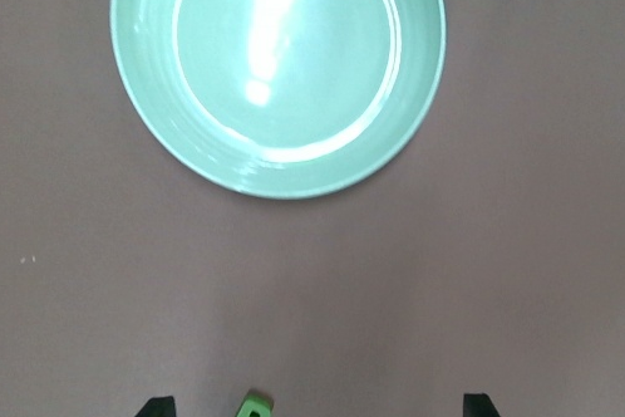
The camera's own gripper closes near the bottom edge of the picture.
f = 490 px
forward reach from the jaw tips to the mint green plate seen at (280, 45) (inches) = 6.6
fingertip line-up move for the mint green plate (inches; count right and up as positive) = -1.3, 6.2
